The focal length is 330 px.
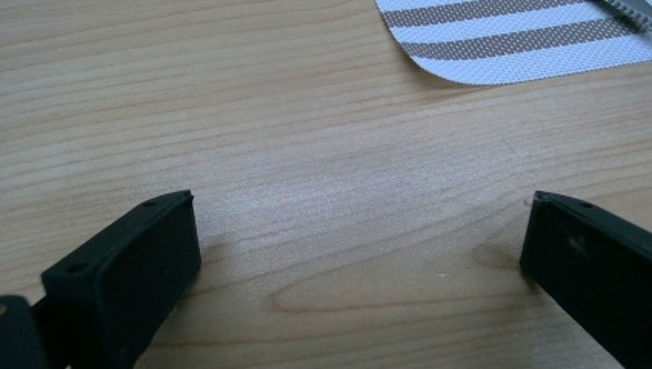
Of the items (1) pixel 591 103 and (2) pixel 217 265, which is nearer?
(2) pixel 217 265

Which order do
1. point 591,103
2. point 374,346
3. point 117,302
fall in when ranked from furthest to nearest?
1. point 591,103
2. point 374,346
3. point 117,302

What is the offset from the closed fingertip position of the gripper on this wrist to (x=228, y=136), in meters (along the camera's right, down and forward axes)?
(-0.044, -0.024, 0.002)

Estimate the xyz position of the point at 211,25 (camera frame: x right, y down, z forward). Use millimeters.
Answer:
(-49, -68, 141)

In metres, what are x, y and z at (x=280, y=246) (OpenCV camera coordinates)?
(-0.014, 0.018, 0.099)

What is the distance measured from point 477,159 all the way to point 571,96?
0.049 m

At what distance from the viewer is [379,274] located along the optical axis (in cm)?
9.5

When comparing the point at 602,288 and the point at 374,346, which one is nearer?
the point at 602,288

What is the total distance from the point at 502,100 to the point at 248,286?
0.359ft

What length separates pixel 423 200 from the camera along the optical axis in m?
0.105

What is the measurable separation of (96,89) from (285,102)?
0.072 meters

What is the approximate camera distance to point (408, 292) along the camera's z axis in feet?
0.305

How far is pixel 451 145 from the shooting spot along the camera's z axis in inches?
4.51

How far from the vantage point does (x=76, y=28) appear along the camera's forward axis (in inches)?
5.51

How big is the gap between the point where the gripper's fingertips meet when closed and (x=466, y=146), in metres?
0.044

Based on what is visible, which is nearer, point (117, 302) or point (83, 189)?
point (117, 302)

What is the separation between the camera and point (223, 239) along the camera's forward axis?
10.0cm

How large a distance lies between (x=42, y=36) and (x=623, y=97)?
23.1 centimetres

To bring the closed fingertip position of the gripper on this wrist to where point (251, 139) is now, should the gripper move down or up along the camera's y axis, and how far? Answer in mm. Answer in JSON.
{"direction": "up", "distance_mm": 23}

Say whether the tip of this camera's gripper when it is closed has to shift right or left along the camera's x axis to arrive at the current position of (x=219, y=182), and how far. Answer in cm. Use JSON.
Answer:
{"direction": "left", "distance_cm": 4.4}

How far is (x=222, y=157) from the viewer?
11.2 centimetres

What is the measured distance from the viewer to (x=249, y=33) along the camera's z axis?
13.9cm

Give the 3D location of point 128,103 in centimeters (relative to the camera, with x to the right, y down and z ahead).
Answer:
(-7.3, -3.0, 12.2)

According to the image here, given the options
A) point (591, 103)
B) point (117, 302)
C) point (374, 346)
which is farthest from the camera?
point (591, 103)

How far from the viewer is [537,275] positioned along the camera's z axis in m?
0.085

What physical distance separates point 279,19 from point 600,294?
141mm

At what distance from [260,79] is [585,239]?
11.1cm
